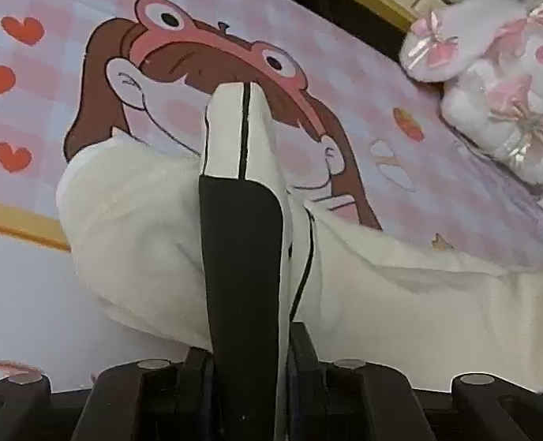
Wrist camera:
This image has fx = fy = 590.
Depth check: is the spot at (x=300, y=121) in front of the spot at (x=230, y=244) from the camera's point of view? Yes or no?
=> No
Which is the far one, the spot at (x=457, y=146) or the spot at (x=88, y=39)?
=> The spot at (x=457, y=146)
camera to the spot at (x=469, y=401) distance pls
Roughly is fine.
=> Approx. 8 cm
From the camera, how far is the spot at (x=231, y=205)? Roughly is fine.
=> Approx. 11 cm
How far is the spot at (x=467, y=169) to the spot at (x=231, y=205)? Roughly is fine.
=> Approx. 44 cm
